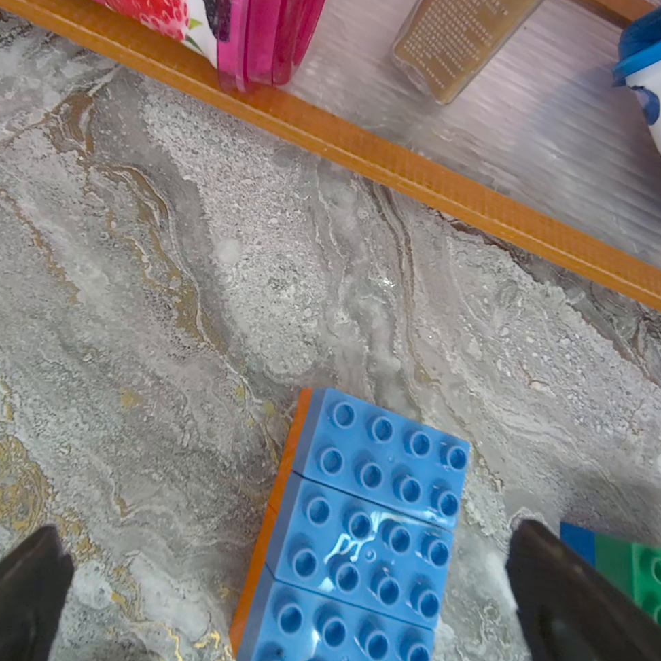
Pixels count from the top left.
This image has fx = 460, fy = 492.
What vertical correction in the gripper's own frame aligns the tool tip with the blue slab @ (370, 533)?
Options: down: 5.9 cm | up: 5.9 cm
down: 5.9 cm
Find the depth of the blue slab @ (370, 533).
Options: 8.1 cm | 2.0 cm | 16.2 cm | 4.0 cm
16.2 cm
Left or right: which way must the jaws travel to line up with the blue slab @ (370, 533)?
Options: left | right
right
